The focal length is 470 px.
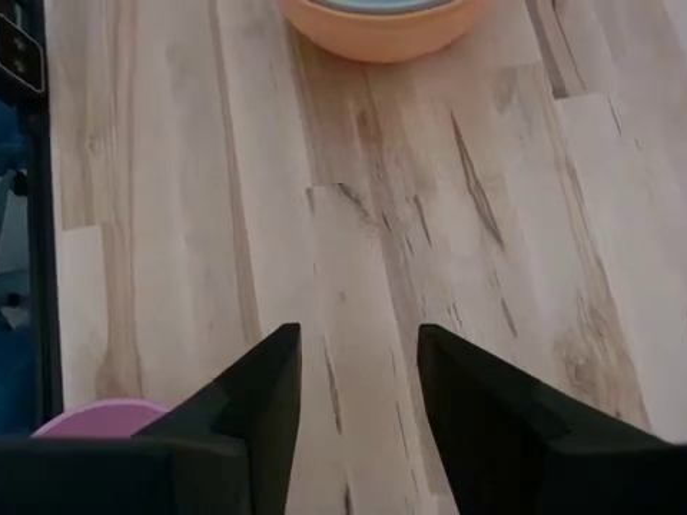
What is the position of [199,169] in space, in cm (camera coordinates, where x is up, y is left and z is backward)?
(6.3, 10.3, -32.7)

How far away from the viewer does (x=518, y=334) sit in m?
0.293

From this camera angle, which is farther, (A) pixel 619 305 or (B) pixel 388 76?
(B) pixel 388 76

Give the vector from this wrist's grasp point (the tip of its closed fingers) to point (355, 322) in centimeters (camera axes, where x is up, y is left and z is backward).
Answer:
(-2.3, -0.3, -19.0)

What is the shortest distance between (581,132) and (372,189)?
0.143 meters

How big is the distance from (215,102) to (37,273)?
178 mm

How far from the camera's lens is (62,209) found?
1.072 ft

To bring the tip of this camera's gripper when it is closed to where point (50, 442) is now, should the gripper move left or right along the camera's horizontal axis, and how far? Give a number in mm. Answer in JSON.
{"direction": "left", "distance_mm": 26}

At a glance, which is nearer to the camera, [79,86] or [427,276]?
[427,276]

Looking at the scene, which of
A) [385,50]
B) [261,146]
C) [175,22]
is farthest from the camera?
[175,22]

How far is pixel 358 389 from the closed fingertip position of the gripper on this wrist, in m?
0.193

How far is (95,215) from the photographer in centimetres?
32.5

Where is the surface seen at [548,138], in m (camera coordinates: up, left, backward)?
(0.080, -0.136, -0.317)

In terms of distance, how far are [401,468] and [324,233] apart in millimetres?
155

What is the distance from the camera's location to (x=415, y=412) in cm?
28.7

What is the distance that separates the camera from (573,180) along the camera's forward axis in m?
0.311

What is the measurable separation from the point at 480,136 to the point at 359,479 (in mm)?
236

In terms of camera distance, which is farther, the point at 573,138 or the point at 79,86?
the point at 79,86

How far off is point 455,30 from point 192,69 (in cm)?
19.3

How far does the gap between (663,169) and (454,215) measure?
136 millimetres

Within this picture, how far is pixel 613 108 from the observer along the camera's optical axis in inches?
12.55

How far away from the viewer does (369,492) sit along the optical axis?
0.916 feet

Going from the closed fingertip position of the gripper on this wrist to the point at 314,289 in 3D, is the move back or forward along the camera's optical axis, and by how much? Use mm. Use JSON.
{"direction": "forward", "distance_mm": 196}

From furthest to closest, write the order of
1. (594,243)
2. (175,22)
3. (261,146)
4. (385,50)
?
(175,22) > (261,146) > (594,243) > (385,50)

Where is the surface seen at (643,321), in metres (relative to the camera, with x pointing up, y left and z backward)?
(-0.039, -0.182, -0.291)

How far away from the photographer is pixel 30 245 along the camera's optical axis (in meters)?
0.324

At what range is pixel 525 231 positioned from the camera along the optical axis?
306 millimetres
